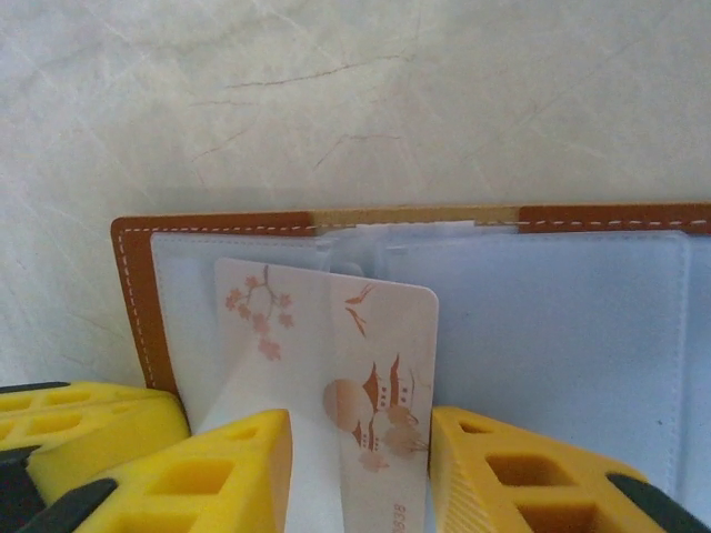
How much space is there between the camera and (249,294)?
10.4 cm

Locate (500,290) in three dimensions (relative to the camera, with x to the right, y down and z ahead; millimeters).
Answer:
(31, 5, 90)

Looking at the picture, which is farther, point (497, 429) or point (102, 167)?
point (102, 167)

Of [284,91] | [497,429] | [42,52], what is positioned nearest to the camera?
[497,429]

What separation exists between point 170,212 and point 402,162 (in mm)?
65

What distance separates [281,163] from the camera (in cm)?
10.4

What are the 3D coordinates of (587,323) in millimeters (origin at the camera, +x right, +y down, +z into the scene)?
(47, 11, 86)

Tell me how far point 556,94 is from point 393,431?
7.7 cm

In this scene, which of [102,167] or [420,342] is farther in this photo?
[102,167]

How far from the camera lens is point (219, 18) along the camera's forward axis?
3.99 inches

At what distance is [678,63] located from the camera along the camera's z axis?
0.242 ft

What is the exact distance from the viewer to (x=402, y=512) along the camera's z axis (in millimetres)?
104

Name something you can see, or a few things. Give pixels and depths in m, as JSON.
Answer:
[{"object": "pale credit card", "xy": [356, 344], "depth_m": 0.096}]

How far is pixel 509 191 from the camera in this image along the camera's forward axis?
0.087m

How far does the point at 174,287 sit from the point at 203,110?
45mm

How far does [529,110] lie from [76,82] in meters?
0.119

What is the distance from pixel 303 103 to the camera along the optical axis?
0.098 metres

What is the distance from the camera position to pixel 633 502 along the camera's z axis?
56 mm
